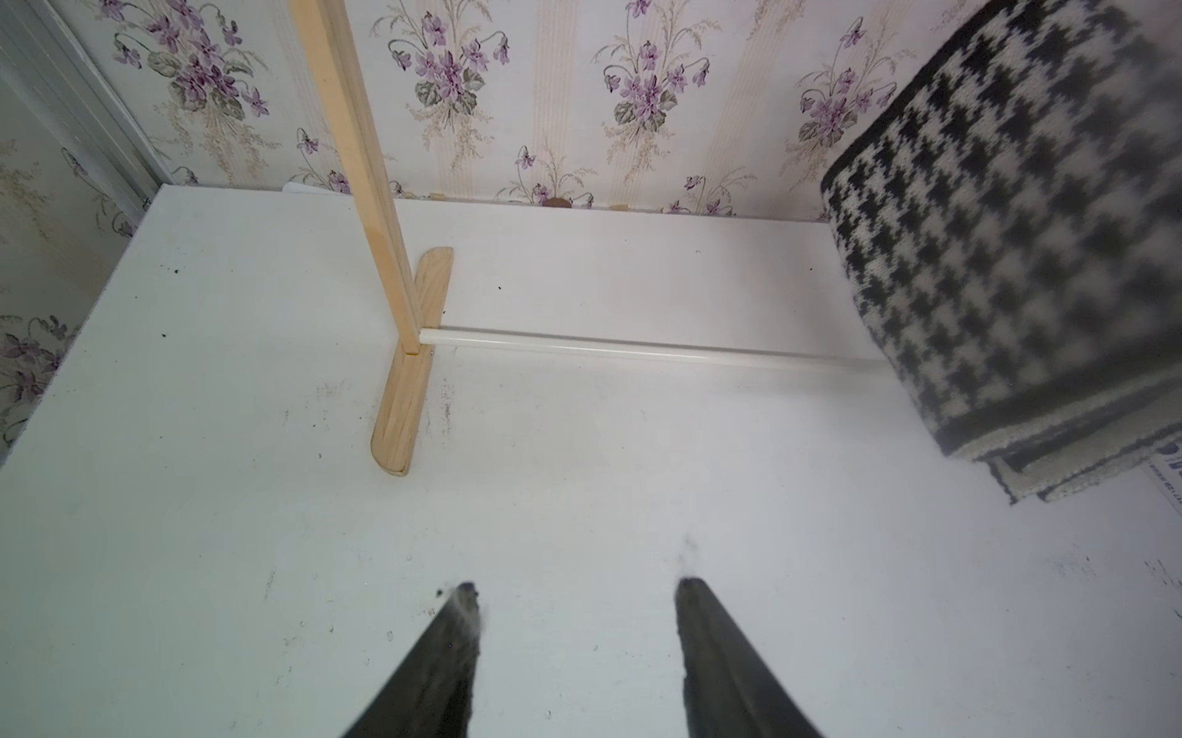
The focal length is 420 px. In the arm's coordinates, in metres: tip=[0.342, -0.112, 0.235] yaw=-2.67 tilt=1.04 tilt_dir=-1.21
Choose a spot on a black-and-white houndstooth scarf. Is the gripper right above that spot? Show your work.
Black-and-white houndstooth scarf: pixel (1003, 195)
Going straight down, the gripper lands at: (523, 629)
Offset right in the picture ≈ 0.231 m
Offset up in the picture ≈ 0.183 m
Picture right, in the arm's axes = (cos(yaw), sin(yaw)) = (cos(-2.67), sin(-2.67)) = (-0.891, -0.454)
Picture up, in the arm's axes = (-sin(yaw), cos(yaw)) = (0.454, -0.891)
Move = offset right × picture right + offset up × picture up = 0.231 × (-0.891, -0.454) + 0.183 × (0.454, -0.891) = (-0.123, -0.268) m
Target = tip + move = (0.342, -0.112) + (-0.123, -0.268) = (0.219, -0.380) m
Length of the move = √((-0.123)² + (-0.268)²) = 0.295 m
Lined up (within 0.02 m)? 0.295 ≥ 0.02, so no
